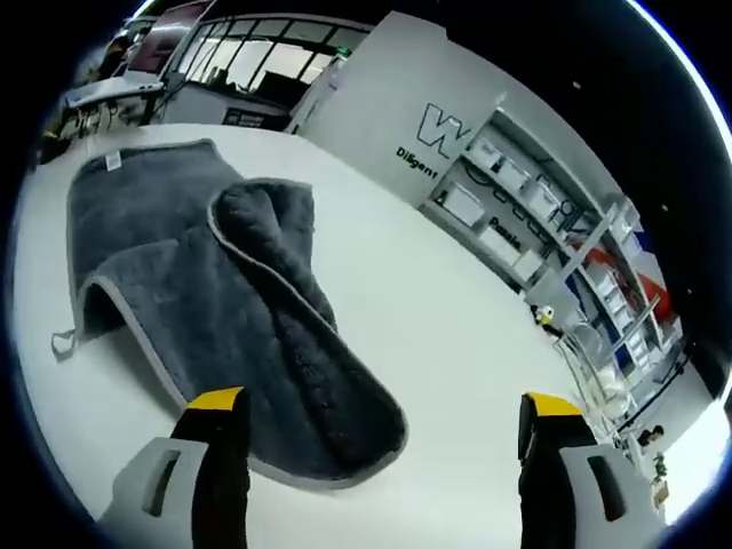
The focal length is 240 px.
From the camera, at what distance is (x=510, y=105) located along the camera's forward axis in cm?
184.2

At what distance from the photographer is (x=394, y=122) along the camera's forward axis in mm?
2251

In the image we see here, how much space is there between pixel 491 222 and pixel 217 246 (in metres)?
2.76

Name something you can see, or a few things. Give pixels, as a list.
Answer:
- shelves [536,220]
- towel [149,240]

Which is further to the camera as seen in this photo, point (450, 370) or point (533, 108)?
point (533, 108)

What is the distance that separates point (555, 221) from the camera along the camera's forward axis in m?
2.24

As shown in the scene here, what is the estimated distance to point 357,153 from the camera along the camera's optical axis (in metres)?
2.48

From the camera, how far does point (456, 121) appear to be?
2.11 metres

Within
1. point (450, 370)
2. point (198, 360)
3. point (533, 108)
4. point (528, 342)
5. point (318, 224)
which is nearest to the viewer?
point (198, 360)

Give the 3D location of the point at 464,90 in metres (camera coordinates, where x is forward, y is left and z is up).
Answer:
(1.909, -0.940, 2.150)

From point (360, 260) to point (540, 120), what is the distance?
9.660 feet

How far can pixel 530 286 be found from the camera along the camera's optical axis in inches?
82.23

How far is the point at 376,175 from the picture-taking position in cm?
258.2

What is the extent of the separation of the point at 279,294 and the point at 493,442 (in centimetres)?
31.3

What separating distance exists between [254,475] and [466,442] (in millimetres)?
226

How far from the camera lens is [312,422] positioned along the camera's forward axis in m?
0.15

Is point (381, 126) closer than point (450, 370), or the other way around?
point (450, 370)

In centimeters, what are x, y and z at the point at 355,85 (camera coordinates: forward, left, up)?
(202.6, 27.9, 225.4)
